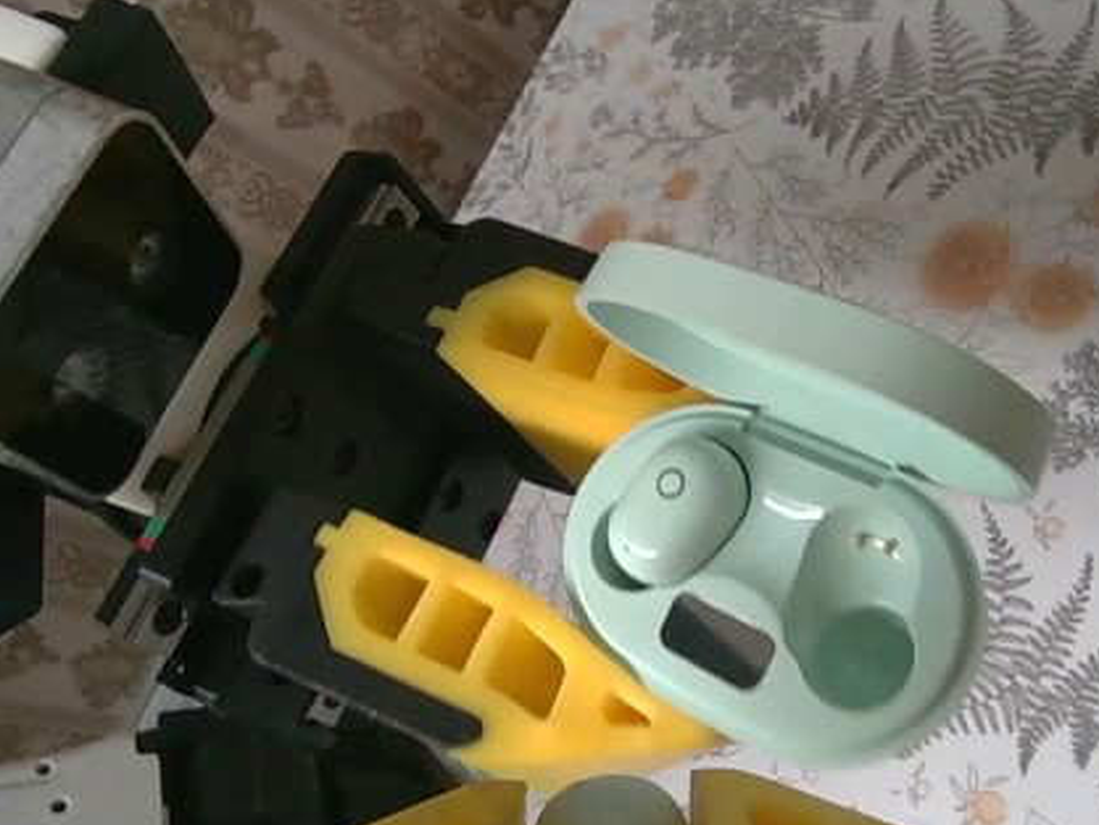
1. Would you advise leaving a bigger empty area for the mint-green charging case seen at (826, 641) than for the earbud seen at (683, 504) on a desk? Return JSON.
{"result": "yes"}
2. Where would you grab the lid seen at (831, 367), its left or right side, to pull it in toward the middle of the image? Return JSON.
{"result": "left"}
